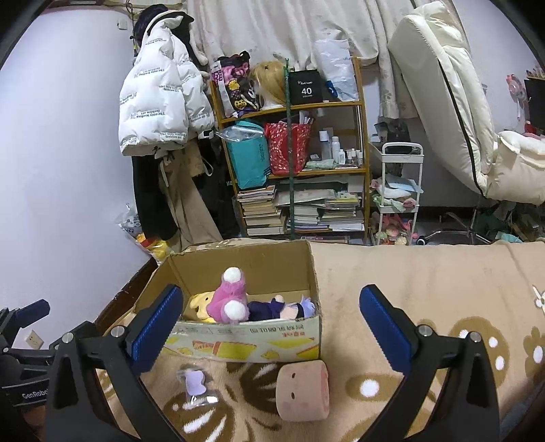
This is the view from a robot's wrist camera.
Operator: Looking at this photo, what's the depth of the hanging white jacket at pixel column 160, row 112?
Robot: 62.0cm
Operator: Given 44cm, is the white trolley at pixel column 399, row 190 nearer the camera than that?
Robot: No
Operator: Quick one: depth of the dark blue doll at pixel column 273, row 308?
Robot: 24.1cm
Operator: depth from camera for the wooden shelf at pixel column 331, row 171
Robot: 94.4cm
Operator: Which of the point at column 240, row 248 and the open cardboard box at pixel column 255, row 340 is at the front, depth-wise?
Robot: The open cardboard box at pixel column 255, row 340
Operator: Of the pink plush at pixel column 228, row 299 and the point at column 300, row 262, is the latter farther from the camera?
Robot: Yes
